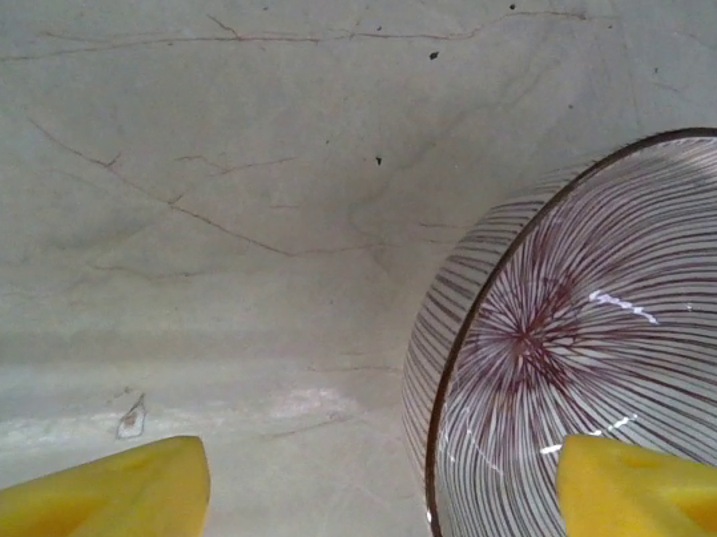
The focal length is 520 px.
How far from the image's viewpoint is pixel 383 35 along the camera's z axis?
12.5cm

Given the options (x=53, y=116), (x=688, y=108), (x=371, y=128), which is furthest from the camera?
(x=688, y=108)

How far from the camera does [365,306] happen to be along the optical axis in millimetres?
140

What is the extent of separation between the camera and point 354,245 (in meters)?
0.135

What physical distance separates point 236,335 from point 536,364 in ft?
0.281

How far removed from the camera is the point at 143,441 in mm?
127

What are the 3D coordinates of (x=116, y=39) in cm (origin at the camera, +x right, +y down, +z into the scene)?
(-4.9, -4.7, 10.7)

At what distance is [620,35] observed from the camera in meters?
0.149

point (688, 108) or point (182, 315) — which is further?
point (688, 108)

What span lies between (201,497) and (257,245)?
58 millimetres

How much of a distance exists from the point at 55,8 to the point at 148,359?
2.97 inches

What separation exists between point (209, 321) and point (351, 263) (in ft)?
0.124

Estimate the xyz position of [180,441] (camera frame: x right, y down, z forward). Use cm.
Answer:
(-2.9, 2.8, 8.6)

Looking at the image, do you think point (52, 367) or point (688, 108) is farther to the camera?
point (688, 108)

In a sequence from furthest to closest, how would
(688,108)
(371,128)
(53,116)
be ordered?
(688,108) → (371,128) → (53,116)

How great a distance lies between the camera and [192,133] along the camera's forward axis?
11.6 cm

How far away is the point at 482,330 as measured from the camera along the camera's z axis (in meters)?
0.140

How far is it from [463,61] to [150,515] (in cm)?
12.1

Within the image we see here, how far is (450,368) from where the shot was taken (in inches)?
3.30

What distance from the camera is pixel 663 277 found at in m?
0.141

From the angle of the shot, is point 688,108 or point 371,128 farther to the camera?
point 688,108

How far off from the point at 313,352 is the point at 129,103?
0.073 meters

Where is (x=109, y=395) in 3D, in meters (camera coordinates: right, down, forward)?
(-0.057, 0.029, 0.122)
